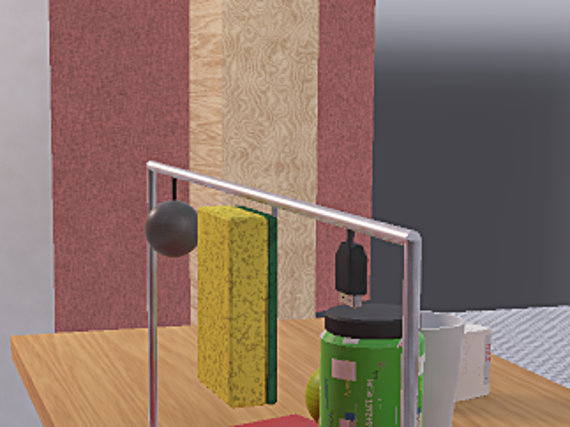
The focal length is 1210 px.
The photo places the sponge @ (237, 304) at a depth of 69.7 cm.
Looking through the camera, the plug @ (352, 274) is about 59.7 cm away.
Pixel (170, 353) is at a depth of 137.8 cm.
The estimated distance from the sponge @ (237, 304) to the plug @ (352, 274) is 11.8 cm.
